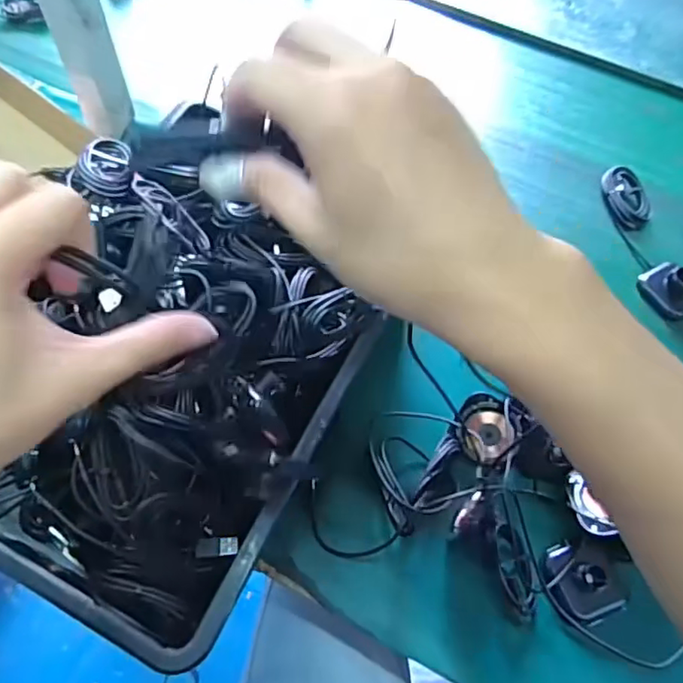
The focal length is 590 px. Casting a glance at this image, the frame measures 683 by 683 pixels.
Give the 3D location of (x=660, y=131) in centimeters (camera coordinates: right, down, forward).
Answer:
(37.7, -24.9, 69.9)

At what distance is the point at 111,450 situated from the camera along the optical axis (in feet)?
1.268

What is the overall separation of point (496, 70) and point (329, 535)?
0.604 meters

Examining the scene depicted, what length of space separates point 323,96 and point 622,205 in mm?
583

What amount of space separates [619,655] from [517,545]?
0.101m

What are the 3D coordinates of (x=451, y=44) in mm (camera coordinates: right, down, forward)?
(145, -392, 778)

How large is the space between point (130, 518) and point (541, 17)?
81.0 cm

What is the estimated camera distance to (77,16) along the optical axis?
1.731 ft

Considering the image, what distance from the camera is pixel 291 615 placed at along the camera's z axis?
592 mm

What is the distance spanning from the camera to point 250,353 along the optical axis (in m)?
0.425

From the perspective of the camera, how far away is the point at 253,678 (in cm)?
56.2

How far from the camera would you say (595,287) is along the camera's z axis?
0.661 ft

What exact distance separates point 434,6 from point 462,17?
0.156 feet

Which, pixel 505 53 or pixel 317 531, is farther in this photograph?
pixel 505 53

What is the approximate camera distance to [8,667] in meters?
1.069

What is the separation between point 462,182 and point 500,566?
369mm

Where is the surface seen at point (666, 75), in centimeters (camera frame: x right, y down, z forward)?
(41.8, -34.2, 75.9)

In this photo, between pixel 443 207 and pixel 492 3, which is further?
pixel 492 3

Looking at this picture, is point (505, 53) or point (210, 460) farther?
point (505, 53)

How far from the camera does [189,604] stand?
0.378 metres

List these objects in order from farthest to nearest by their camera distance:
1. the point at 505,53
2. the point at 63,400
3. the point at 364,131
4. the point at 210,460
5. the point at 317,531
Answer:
the point at 505,53 → the point at 317,531 → the point at 210,460 → the point at 63,400 → the point at 364,131

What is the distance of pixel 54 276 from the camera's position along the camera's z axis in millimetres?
236

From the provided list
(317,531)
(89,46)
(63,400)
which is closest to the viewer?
(63,400)
